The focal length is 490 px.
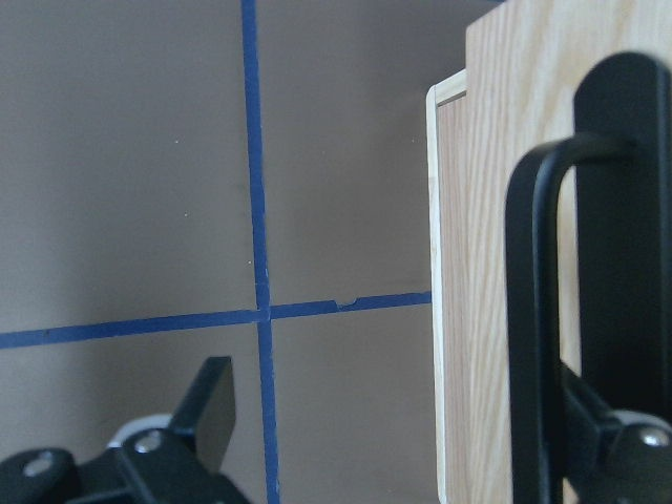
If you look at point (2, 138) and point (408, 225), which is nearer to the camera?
point (2, 138)

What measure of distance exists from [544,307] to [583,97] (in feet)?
0.233

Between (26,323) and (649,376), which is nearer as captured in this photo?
(649,376)

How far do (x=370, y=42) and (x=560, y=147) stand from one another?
0.258m

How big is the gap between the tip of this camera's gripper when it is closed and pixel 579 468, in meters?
0.065

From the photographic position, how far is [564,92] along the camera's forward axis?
185mm

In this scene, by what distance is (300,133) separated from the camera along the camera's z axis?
342 mm

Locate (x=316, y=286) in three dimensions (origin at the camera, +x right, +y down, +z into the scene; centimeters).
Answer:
(-2.0, 2.6, 35.5)

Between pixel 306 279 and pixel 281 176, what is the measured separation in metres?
0.075

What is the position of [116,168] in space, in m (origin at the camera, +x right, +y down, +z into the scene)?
(-0.146, -0.052, 0.313)

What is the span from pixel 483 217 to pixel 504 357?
0.221 feet

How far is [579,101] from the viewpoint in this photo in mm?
151

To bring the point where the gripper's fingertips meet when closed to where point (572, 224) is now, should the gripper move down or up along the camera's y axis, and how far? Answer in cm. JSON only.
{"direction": "up", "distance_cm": 4.7}

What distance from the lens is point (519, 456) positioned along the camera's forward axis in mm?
130

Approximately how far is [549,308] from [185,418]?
90 mm

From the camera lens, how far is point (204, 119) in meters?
0.324

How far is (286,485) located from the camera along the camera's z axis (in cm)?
36.2

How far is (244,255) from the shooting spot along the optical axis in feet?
1.112

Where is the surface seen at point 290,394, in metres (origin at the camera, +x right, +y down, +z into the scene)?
(-0.040, 0.104, 0.357)

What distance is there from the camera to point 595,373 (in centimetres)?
14.9

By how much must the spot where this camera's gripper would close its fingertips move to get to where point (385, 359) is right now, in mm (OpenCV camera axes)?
(20, 45, 216)

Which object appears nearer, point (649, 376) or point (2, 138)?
point (649, 376)

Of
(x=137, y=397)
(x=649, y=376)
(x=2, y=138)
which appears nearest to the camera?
(x=649, y=376)

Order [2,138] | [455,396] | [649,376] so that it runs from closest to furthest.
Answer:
1. [649,376]
2. [2,138]
3. [455,396]

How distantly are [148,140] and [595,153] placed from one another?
10.71 inches

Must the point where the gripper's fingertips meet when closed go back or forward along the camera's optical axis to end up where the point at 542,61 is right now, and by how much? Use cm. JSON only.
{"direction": "forward", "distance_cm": 3.6}

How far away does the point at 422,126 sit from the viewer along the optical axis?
1.203 feet
